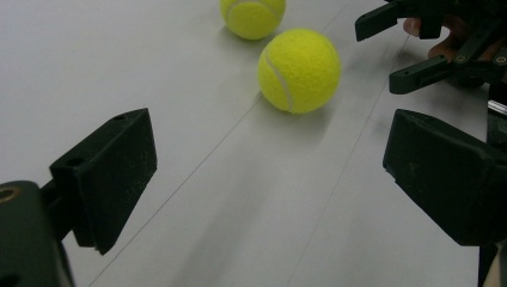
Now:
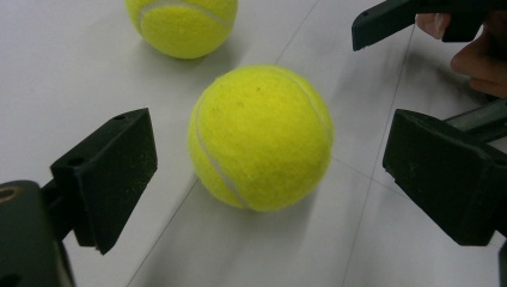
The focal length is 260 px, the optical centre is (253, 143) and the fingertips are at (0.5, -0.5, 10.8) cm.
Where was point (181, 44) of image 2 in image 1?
[251, 26]
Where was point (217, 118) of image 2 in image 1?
[279, 47]
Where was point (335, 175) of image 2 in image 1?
[343, 112]
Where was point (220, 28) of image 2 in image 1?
[275, 18]
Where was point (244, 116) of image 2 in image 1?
[294, 45]
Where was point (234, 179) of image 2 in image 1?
[286, 77]
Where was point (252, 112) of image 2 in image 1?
[298, 43]
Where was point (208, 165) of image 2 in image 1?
[272, 73]
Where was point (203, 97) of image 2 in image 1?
[269, 42]
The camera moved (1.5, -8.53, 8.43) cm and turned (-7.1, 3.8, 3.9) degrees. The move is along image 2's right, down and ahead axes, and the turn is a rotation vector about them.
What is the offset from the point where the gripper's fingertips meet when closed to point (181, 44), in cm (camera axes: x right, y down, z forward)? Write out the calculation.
In image 1: (251, 26)
Lens distortion: small
Corrected for the turn = (251, 26) rotated by (7.1, -3.8, -3.9) degrees = (223, -15)
Disparity in y = -15 - 44 = -59 px
Pixels from centre = -15 - 143 = -158 px
Depth = (focal length * move down - pixels from centre * move ahead) / disparity = (260 * (-8.53) - (-158) * 8.43) / (-59) = (-2217.8 - (-1331.94)) / (-59) = -885.86 / (-59) = 15.0 cm
Right of the camera = (x - centre x) * depth / focal length = (181 - 253) * 15.0 / 260 = -4.2 cm
Down from the camera = (y - centre y) * depth / focal length = (44 - 143) * 15.0 / 260 = -5.7 cm
Offset = (right, down, depth) - fingertips = (-4.2, -5.7, 15.0) - (0.5, -0.5, 10.8) = (-4.7, -5.2, 4.2) cm
Between the fingers? no
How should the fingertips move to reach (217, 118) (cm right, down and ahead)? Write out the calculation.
In image 1: (279, 47)
Lens distortion: small
Corrected for the turn = (279, 47) rotated by (7.1, -3.8, -3.9) degrees = (255, 8)
Disparity in y = 8 - 118 = -110 px
Pixels from centre = 8 - 143 = -135 px
Depth = (focal length * move down - pixels from centre * move ahead) / disparity = (260 * (-8.53) - (-135) * 8.43) / (-110) = (-2217.8 - (-1138.05)) / (-110) = -1079.75 / (-110) = 9.8 cm
Right of the camera = (x - centre x) * depth / focal length = (217 - 253) * 9.8 / 260 = -1.4 cm
Down from the camera = (y - centre y) * depth / focal length = (118 - 143) * 9.8 / 260 = -0.9 cm
Offset = (right, down, depth) - fingertips = (-1.4, -0.9, 9.8) - (0.5, -0.5, 10.8) = (-1.9, -0.4, -1.0) cm
Between the fingers? yes
